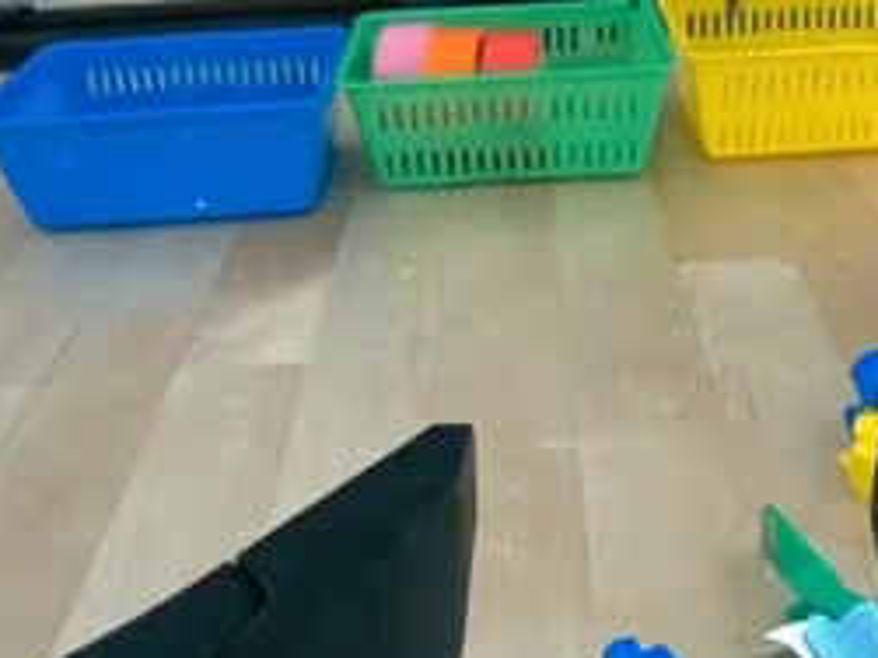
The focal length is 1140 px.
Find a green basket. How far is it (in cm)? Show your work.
Pixel: (508, 99)
Edges: (352, 103), (669, 85)
Span in pixels = √((669 - 352)² + (103 - 85)²) = 318 px
Physical span ≈ 14.0 cm
Depth = focal length × physical span / span in pixels = 1140 × 14.0 / 318 = 50.2 cm
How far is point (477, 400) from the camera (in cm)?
38.0
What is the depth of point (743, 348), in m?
0.40
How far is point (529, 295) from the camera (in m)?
0.44
